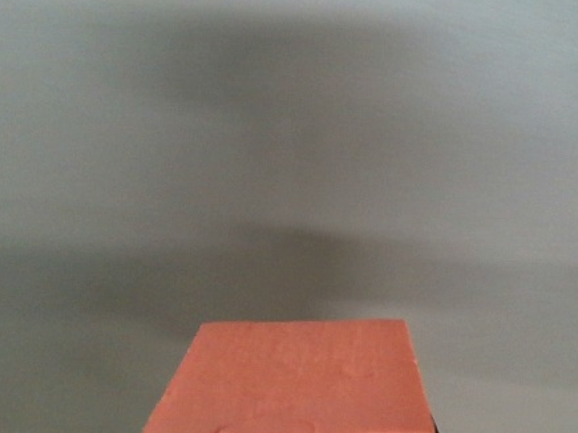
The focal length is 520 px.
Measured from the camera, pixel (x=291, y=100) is 22 cm away.
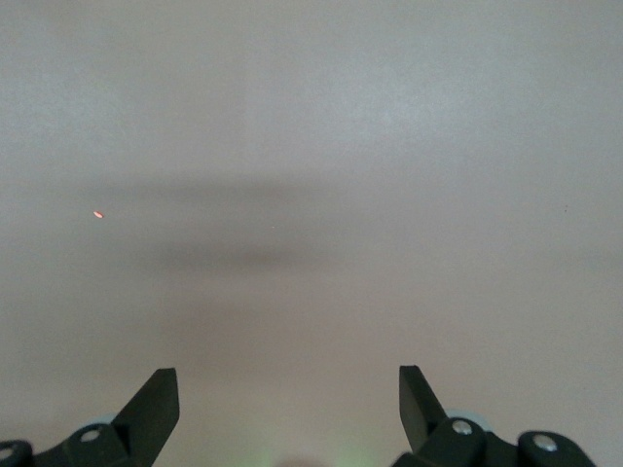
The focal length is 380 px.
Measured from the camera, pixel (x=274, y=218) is 56 cm away.
